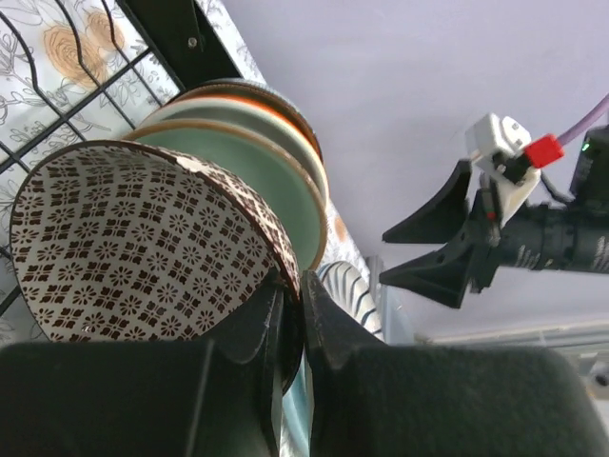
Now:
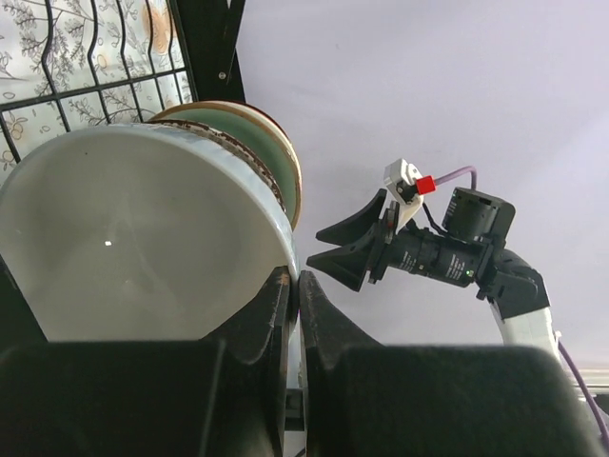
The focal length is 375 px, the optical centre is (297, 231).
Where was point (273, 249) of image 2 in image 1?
moved
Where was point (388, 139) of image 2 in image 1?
[465, 61]
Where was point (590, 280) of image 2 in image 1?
out of view
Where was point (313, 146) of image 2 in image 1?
[364, 101]
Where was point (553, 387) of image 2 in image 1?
on the gripper
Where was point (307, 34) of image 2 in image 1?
out of view
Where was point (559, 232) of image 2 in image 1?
out of view
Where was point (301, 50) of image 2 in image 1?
out of view
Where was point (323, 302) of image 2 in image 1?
on the gripper
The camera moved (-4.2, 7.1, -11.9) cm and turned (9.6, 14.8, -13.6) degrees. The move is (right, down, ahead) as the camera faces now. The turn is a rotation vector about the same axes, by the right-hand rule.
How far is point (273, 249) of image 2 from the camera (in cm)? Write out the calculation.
Match in image 1: it moved, so can't triangulate
Depth ≈ 15.2 cm
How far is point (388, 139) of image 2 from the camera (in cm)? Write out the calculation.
Match in image 1: (465, 61)
Lens distortion: small
With the camera's turn undone = (465, 61) rotated by (-9.6, -14.8, 13.6) degrees = (377, 169)
Shift in y = 169 − 139 = 30 px
Pixels from centre = 169 − 231 = -62 px
Depth = (focal length × move down − pixels from centre × move ahead) ÷ shift = (375 × 7.1 − (-62) × (-11.9)) ÷ 30 = (2662.5 − 737.8) ÷ 30 = 1924.7 ÷ 30 = 64.2 cm
